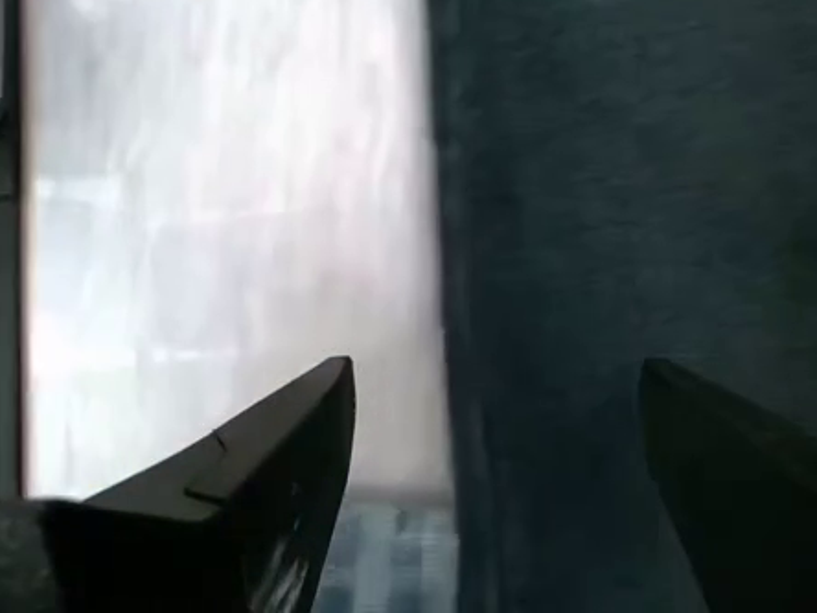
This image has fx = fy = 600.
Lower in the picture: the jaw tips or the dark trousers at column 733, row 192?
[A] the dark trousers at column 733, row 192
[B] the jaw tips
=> B
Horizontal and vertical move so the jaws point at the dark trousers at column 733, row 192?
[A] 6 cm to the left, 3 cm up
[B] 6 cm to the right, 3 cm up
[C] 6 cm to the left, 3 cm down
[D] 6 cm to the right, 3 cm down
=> B
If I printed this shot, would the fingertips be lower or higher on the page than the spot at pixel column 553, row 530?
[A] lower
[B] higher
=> B
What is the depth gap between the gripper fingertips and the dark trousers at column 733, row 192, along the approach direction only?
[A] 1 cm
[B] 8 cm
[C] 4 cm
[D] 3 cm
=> C
